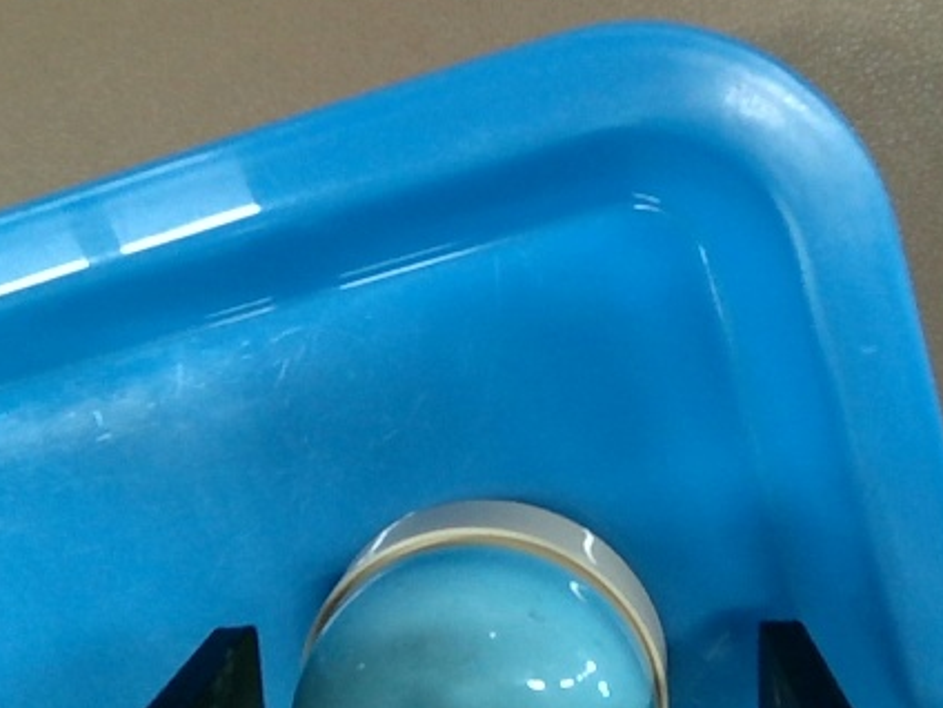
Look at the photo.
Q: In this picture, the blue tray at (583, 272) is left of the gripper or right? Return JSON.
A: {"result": "right"}
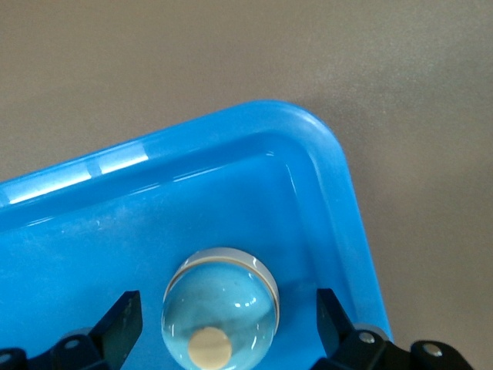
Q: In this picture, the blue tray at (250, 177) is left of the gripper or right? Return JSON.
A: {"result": "right"}
